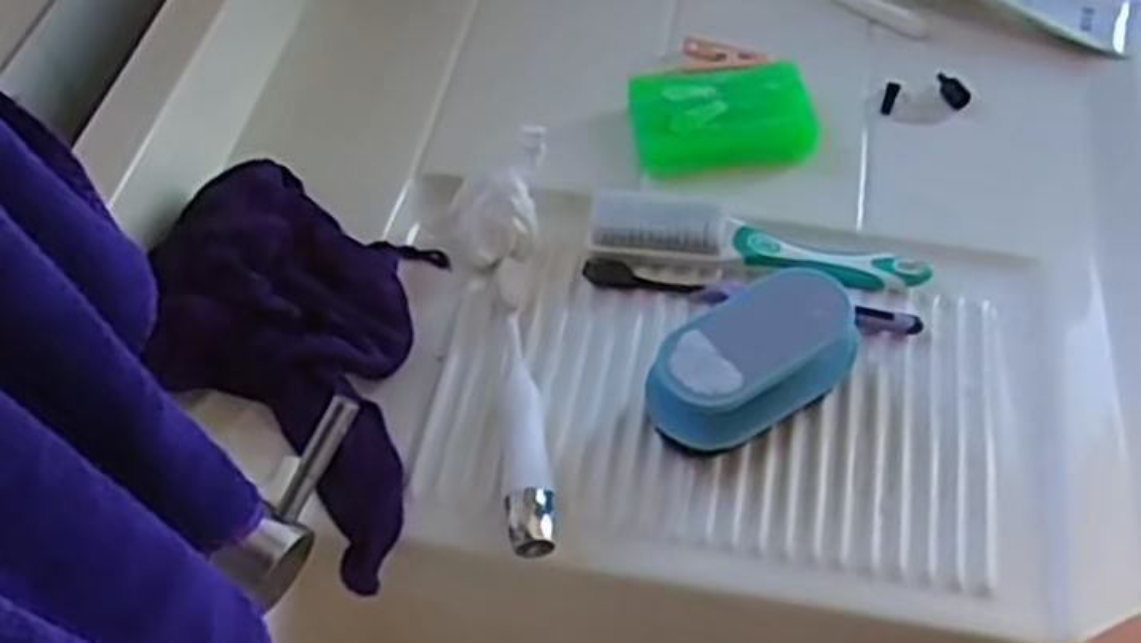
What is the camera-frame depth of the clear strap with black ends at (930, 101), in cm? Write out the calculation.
Edges: (879, 109), (973, 93)
Physical size parallel to the image plane ≈ 6.0 cm
Apparent size = sqrt((973 - 879)^2 + (109 - 93)^2) = 95 px
Focal length ≈ 1080 px
Depth = focal length * physical size / apparent size = 1080 * 6.0 / 95 = 68.2 cm
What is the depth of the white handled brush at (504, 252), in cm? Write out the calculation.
Edges: (520, 129), (531, 558)
Physical size parallel to the image plane ≈ 22.4 cm
Apparent size = sqrt((531 - 520)^2 + (558 - 129)^2) = 429 px
Depth = focal length * physical size / apparent size = 1080 * 22.4 / 429 = 56.4 cm
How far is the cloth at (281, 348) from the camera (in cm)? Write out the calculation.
Edges: (251, 160), (367, 595)
Physical size parallel to the image plane ≈ 23.1 cm
Apparent size = sqrt((367 - 251)^2 + (595 - 160)^2) = 450 px
Depth = focal length * physical size / apparent size = 1080 * 23.1 / 450 = 55.4 cm
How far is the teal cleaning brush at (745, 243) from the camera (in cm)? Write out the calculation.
Edges: (588, 218), (929, 266)
Physical size parallel to the image plane ≈ 19.1 cm
Apparent size = sqrt((929 - 588)^2 + (266 - 218)^2) = 344 px
Depth = focal length * physical size / apparent size = 1080 * 19.1 / 344 = 60.0 cm
